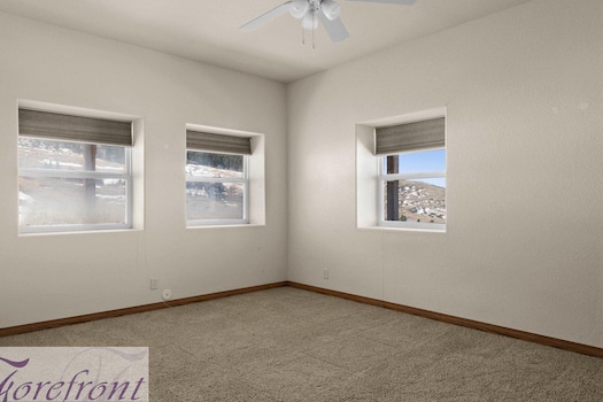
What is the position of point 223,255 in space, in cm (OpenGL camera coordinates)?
(-89, -63, -504)

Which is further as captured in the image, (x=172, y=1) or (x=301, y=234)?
(x=301, y=234)

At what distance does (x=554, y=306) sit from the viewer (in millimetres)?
3280

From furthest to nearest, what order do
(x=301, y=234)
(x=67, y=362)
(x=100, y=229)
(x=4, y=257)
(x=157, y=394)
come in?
1. (x=301, y=234)
2. (x=100, y=229)
3. (x=4, y=257)
4. (x=67, y=362)
5. (x=157, y=394)

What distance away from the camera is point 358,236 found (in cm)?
478

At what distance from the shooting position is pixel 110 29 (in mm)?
3960

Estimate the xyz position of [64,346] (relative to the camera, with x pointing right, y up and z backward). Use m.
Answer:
(-1.78, -1.09, -3.30)

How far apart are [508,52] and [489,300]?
2033 mm

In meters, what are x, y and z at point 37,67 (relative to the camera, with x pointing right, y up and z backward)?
(-2.24, 1.13, -3.79)

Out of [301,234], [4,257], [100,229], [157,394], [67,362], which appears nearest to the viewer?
[157,394]

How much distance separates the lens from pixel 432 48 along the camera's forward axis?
4.11 meters

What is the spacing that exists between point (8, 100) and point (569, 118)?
438 cm

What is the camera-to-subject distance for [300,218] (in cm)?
548

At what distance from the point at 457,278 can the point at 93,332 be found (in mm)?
3154

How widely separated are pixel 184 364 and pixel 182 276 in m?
1.88

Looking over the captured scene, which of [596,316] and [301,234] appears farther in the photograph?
[301,234]

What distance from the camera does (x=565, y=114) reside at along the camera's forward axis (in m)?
3.24

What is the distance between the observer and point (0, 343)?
11.0 ft

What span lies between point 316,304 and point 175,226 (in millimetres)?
1697

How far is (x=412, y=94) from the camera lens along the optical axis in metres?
4.26

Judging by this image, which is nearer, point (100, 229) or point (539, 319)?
point (539, 319)

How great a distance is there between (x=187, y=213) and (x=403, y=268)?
245 centimetres

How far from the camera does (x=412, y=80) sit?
14.0ft
